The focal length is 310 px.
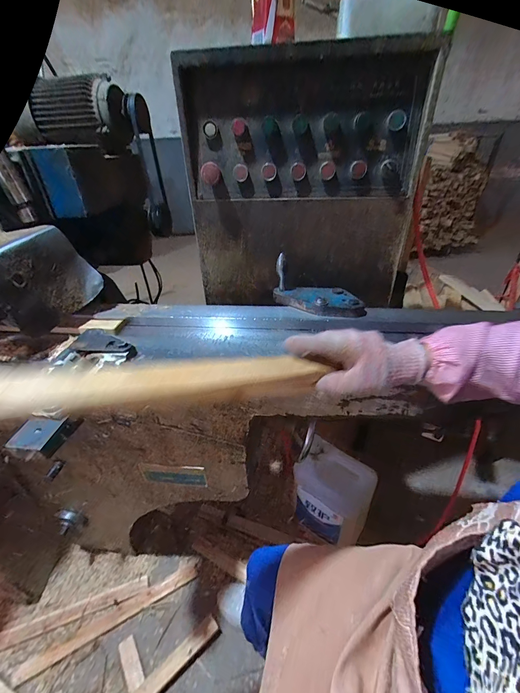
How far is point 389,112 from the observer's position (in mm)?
525

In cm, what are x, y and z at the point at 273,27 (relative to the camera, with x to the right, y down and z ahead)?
(2.2, -53.4, 52.0)

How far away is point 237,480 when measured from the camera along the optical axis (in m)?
0.69

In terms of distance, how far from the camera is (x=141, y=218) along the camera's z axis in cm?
99.7

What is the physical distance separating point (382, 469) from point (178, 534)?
0.81m

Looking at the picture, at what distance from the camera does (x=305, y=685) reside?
45.7 centimetres

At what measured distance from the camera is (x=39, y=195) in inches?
26.79

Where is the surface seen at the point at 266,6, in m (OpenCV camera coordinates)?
(0.011, -0.562, 0.513)

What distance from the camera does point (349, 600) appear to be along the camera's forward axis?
1.636 feet

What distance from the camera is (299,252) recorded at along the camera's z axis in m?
0.70

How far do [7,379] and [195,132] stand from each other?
21.13 inches

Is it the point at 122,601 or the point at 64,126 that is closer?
the point at 64,126

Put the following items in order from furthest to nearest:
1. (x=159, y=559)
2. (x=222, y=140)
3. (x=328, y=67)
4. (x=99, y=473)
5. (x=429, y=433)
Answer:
1. (x=429, y=433)
2. (x=159, y=559)
3. (x=99, y=473)
4. (x=222, y=140)
5. (x=328, y=67)

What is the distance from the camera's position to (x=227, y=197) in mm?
638

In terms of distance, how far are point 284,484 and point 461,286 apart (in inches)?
39.76

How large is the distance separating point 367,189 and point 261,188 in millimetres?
205

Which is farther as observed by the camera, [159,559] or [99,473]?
[159,559]

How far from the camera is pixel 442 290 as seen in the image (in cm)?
125.9

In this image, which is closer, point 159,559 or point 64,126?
point 64,126

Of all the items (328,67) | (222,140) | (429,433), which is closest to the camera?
(328,67)

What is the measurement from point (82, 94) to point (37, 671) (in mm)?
1442

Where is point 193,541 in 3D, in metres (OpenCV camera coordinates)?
(-0.224, 0.657, 1.048)

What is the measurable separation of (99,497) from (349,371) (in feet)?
2.57
